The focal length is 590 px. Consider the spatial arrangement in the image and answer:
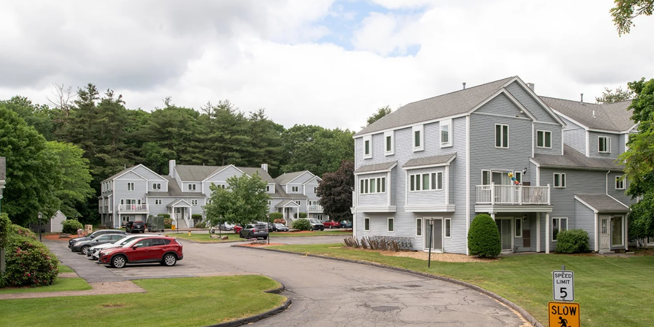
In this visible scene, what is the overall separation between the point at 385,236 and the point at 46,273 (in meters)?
23.0

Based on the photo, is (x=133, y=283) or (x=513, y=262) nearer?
(x=133, y=283)

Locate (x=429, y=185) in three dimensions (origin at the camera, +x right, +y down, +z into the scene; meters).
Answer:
(6.22, 1.33, 36.12)

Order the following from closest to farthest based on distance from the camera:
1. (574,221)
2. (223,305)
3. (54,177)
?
(223,305) < (574,221) < (54,177)

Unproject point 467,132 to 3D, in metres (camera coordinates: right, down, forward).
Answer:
(8.08, -1.79, 34.23)

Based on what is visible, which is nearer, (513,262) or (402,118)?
(513,262)

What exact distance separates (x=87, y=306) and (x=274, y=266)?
44.5 ft

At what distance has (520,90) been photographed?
37.0 meters

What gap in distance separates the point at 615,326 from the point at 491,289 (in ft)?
24.8

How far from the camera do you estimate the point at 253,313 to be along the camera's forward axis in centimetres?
1632

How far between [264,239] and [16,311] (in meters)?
36.8

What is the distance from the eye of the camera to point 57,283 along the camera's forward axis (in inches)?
894

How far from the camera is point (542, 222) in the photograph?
36.6 meters

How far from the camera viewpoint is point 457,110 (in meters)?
35.3

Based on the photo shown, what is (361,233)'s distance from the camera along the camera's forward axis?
140 ft

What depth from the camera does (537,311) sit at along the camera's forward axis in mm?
16675

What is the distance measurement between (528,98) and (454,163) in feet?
22.9

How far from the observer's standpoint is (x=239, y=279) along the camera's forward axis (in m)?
23.4

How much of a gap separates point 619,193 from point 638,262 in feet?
32.0

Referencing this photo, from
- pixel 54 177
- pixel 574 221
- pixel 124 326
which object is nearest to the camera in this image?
pixel 124 326

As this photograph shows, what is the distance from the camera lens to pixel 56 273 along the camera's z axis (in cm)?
2244

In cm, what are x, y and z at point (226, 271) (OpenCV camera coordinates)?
(-465, 496, 2731)
